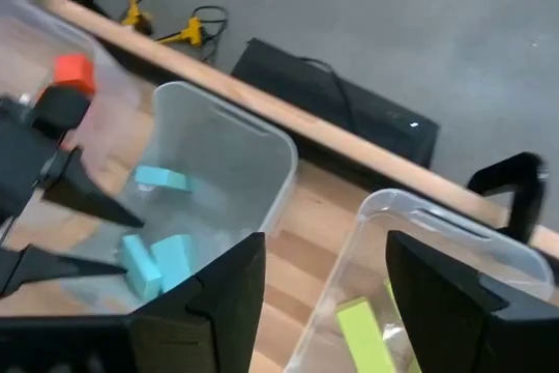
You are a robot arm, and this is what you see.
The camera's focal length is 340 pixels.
Q1. If this photo were rotated 360 degrees, which side would the yellow-green block at (369,350) be on, right or left?
A1. right

Q2. If the yellow-green block at (369,350) and the blue block at (143,275) swapped places, would the yellow-green block at (369,350) end up farther right in the picture?
A2. no

Q3. Were the photo reflected across its vertical midline, where would the blue block at (143,275) end up, left or right?
A3. right

